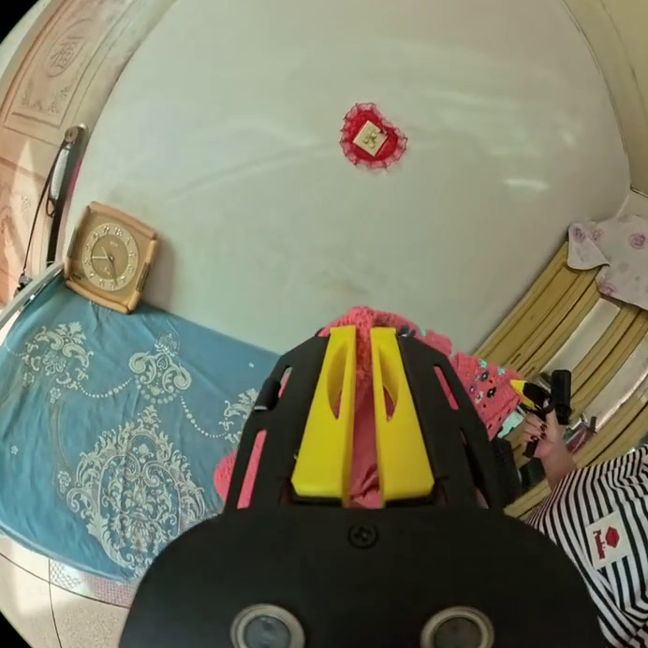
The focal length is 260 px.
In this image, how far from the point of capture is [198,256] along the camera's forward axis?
1.056 meters

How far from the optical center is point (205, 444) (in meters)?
0.802

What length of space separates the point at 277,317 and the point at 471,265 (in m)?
1.157

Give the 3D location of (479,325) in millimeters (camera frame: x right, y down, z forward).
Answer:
(1157, 2, 1731)

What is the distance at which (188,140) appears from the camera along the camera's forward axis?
77.8cm

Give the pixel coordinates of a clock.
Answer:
(110, 256)

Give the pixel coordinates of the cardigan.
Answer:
(472,379)

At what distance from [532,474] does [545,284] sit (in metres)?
1.381

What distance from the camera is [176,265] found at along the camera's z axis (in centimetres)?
105.3

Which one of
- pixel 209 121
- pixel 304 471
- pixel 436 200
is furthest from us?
pixel 436 200

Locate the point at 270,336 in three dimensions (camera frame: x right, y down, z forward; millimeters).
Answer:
(-286, 66, 1385)

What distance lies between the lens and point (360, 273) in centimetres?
128.5

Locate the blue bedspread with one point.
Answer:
(97, 422)

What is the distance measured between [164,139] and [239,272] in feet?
2.107

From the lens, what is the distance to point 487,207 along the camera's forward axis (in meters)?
1.174

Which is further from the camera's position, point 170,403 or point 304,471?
point 170,403

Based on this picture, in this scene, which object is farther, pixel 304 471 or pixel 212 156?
pixel 212 156

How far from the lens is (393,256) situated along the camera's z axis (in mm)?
1259

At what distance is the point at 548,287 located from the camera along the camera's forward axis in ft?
4.932

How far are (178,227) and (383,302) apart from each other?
3.500 feet
